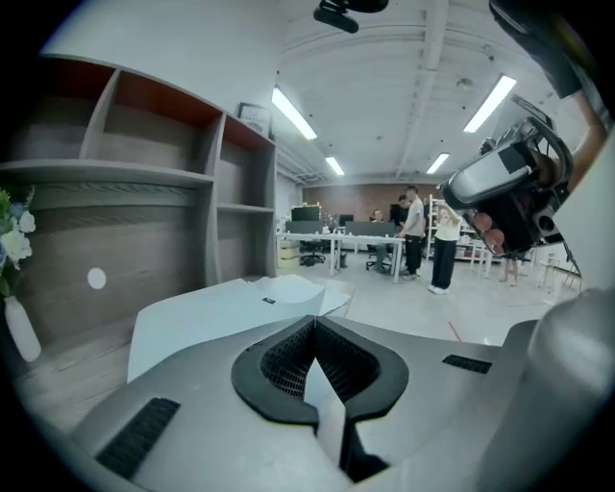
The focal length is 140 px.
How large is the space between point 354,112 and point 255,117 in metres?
2.489

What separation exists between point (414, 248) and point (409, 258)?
0.784ft

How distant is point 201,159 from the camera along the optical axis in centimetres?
33.9

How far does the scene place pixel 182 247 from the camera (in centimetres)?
35.2

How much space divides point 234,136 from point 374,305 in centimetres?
201.5

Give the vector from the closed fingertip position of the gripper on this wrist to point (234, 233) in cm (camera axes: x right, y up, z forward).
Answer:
(-31.5, 10.3, 43.0)

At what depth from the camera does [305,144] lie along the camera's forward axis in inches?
121.12

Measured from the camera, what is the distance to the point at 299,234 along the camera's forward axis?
2.840 m

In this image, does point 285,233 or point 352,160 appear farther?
point 352,160

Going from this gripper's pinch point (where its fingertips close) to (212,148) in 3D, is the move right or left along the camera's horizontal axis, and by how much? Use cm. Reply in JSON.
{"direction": "left", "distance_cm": 28.2}

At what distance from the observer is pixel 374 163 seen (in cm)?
387.2

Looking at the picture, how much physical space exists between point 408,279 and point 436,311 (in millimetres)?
1128

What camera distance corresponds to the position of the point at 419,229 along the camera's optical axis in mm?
2163

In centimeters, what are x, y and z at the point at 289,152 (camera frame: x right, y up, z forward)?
(-56.9, 238.5, 332.7)

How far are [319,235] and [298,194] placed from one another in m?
3.401

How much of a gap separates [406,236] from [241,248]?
104.10 inches

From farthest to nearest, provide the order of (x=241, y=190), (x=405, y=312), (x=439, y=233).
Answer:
(x=439, y=233) > (x=405, y=312) > (x=241, y=190)

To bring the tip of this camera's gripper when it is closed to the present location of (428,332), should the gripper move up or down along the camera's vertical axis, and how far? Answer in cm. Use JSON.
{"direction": "down", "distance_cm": 78.7}

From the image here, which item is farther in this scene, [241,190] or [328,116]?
[328,116]

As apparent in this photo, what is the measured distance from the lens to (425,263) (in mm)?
3266

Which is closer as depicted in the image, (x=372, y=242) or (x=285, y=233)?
(x=372, y=242)

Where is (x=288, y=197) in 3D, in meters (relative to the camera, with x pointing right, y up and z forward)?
(-0.844, 1.745, 5.104)

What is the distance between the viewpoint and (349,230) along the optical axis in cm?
253.0

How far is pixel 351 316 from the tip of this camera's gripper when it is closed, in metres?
1.607

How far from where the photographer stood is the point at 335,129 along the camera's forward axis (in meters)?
2.477

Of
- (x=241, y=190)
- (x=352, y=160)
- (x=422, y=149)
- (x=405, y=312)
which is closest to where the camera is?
(x=241, y=190)

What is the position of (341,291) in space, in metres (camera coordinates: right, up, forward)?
(0.103, -0.161, 0.486)
